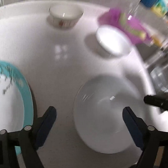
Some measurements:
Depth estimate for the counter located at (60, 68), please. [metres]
0.230 metres
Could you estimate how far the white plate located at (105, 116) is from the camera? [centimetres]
21.6 centimetres
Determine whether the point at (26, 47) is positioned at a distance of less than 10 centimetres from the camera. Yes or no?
no
